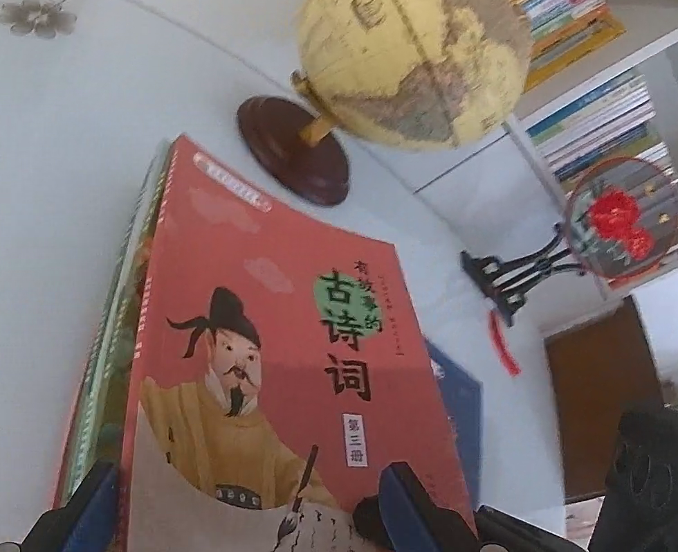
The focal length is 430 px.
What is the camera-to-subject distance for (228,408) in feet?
0.480

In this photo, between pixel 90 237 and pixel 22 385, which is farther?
pixel 90 237

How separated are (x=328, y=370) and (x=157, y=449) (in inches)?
3.71

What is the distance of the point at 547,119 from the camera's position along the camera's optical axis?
0.542 m

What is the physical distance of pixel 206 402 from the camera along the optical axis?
0.457 ft

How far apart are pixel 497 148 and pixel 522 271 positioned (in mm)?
193

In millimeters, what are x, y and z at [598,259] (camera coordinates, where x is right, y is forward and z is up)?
(404, 570, 45)

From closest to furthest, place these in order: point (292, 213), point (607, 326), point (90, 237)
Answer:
point (90, 237) → point (292, 213) → point (607, 326)

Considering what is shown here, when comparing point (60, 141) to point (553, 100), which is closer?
point (60, 141)

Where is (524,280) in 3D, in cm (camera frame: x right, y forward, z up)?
(30.0, 64.3, 0.5)

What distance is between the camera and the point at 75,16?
0.291m

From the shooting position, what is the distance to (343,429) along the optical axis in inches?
7.00

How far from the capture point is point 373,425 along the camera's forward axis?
18.7 cm

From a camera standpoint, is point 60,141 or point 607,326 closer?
point 60,141

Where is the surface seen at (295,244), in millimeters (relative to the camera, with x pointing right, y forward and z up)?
(-23, 234, 18)

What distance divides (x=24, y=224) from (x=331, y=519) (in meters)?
0.214

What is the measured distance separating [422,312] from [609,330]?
0.593 metres

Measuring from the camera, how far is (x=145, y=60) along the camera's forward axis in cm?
32.7

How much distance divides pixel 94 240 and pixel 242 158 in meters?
0.170

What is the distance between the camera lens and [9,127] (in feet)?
0.655

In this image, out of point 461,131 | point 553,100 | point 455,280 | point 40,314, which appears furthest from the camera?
point 455,280

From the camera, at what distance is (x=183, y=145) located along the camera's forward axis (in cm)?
21.5

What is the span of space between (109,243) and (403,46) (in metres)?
0.223
